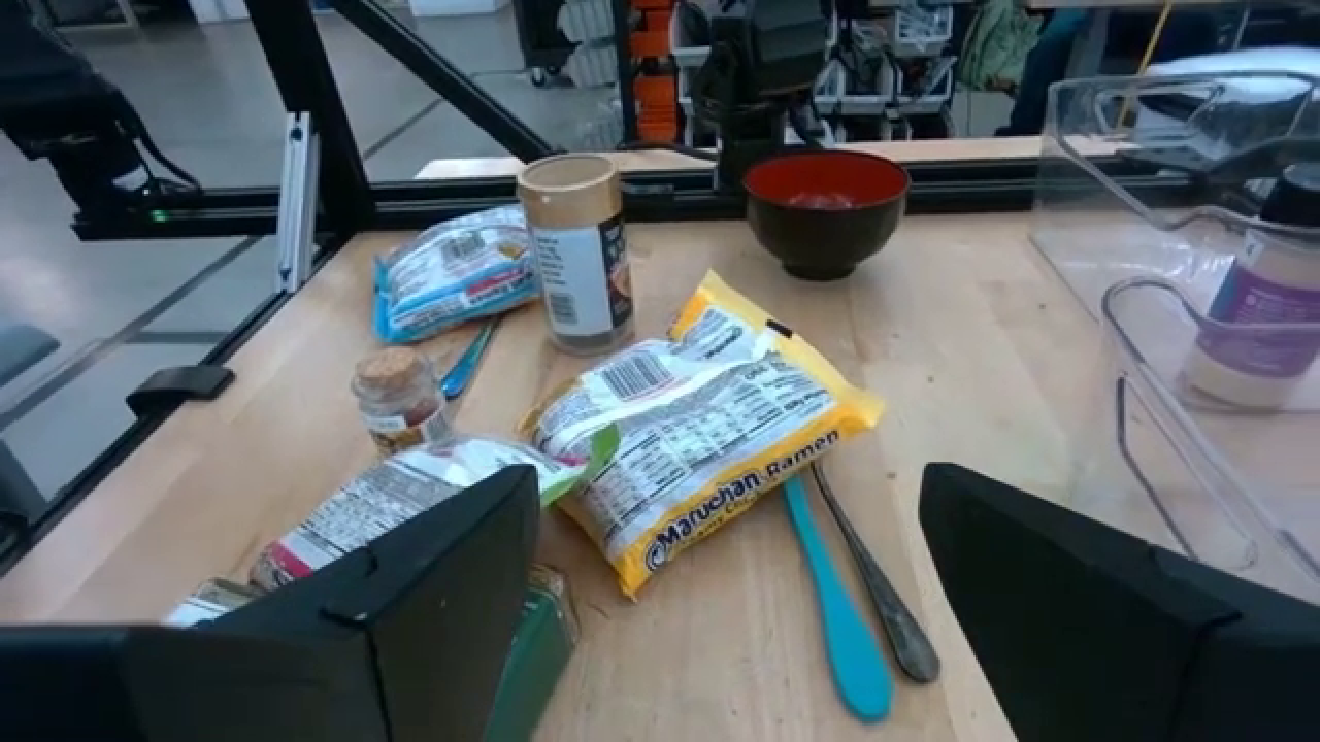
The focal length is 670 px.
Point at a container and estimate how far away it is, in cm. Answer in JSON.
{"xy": [570, 196], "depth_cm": 36.1}
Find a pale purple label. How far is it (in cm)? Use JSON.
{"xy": [1252, 299], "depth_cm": 31.3}
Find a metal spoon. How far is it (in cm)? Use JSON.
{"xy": [918, 660], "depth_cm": 24.5}
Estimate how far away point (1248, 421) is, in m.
0.337
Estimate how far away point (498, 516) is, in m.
0.087
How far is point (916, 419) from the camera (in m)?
0.357
